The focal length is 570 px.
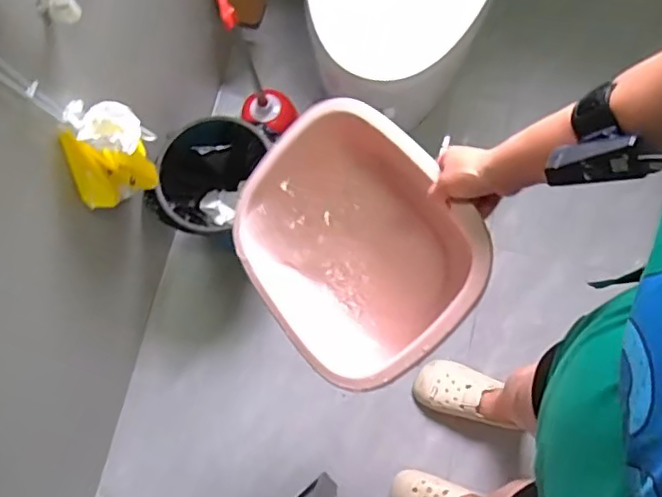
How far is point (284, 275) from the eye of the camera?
79.8cm

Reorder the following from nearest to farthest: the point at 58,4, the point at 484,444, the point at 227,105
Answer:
1. the point at 58,4
2. the point at 484,444
3. the point at 227,105

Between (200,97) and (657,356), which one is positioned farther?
(200,97)

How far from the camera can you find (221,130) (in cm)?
125.1

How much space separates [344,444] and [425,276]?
66.1 cm

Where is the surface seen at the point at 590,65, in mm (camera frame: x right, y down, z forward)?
(754, -532, 1664)

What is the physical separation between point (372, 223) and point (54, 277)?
0.585 metres

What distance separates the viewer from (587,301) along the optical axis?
137.1 centimetres

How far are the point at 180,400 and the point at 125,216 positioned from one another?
50.6 centimetres

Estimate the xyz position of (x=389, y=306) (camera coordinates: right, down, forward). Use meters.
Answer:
(0.083, 0.082, 0.804)

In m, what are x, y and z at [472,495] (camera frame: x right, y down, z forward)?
(0.289, 0.504, 1.160)

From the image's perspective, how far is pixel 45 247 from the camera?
0.956 m

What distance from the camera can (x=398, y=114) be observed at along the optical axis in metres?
1.377

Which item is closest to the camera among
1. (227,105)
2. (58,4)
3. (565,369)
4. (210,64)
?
(565,369)

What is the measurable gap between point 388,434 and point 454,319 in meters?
0.757

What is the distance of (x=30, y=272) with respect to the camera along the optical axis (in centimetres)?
95.3

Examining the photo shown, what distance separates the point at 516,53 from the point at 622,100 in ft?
4.370

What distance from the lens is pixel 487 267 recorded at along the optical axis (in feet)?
2.059

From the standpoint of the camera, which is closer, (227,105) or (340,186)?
(340,186)

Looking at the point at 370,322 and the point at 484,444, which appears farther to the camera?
the point at 484,444

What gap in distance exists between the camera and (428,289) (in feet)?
2.579

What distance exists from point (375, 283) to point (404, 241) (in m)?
0.073

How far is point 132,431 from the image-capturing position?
4.388 ft
